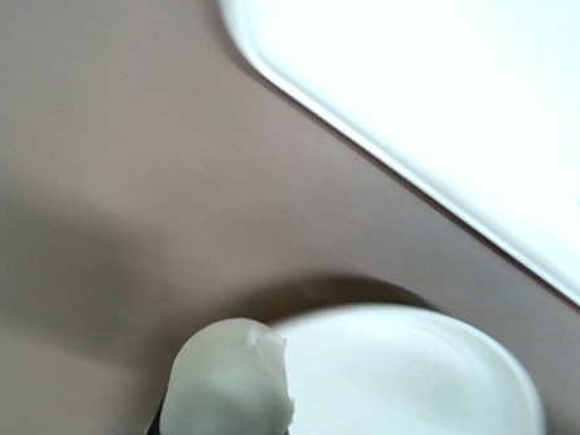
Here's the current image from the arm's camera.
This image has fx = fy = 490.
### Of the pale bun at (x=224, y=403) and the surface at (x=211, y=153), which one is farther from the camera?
The surface at (x=211, y=153), I'd say.

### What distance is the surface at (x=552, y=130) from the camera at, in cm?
It's roughly 21.6 centimetres from the lens.

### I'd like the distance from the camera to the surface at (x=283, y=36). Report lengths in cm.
Its depth is about 17.9 centimetres.

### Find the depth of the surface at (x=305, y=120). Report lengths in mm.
Close to 194 millimetres.

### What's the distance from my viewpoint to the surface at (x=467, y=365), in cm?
I'd estimate 24.2 centimetres.

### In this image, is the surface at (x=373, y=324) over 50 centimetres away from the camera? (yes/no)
no

